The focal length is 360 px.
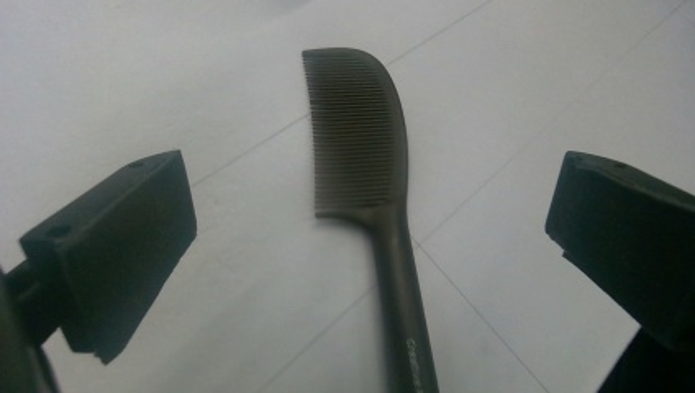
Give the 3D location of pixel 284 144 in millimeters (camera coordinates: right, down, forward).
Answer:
(-34, -28, 189)

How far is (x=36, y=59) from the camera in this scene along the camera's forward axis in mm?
183

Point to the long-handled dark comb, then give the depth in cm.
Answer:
(371, 176), 18.8 cm

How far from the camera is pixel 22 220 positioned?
0.156 m

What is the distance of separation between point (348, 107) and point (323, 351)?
128 mm

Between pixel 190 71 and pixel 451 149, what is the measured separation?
0.152 metres

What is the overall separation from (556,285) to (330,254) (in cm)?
12.0

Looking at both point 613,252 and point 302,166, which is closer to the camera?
point 613,252

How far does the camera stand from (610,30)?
261 mm

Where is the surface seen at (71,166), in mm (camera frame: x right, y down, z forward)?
(-131, -15, 168)

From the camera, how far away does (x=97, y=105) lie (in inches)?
7.08

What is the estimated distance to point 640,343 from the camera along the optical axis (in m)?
0.182

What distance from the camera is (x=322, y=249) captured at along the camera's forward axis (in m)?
0.173

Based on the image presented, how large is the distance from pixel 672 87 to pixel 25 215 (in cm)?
39.5

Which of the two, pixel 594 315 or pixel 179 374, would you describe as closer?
pixel 179 374

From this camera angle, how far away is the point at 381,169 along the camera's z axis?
0.190 metres

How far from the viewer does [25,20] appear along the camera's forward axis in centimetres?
19.0

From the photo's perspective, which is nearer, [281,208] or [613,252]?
[613,252]
